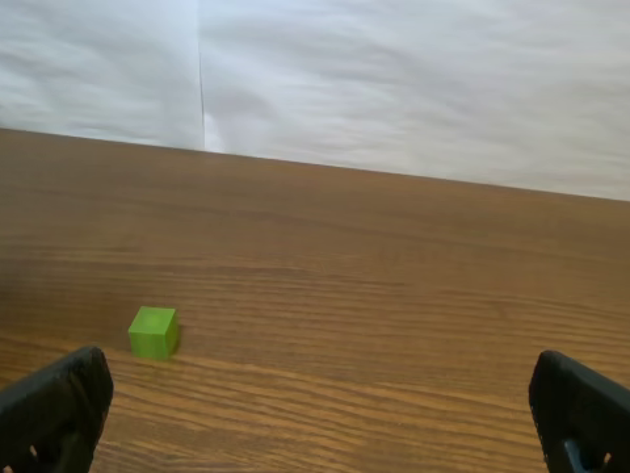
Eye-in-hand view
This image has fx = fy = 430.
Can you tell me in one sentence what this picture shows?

A small green cube sits on a brown wood-grain surface in front of a white backdrop, with two dark gripper fingers at the lower corners.

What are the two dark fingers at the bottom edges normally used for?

They are used for grasping and holding objects.

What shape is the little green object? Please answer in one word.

Cube

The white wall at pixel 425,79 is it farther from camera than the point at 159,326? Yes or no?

Yes

